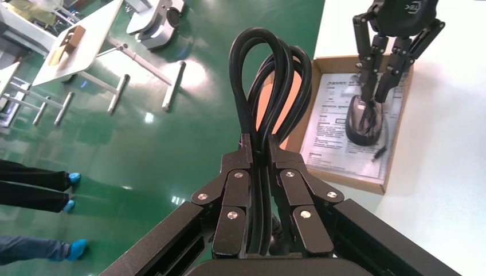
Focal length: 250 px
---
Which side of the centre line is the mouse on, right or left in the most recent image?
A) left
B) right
B) right
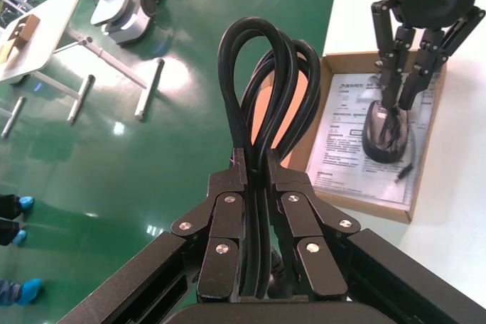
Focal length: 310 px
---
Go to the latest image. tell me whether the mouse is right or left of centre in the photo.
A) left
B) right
B) right
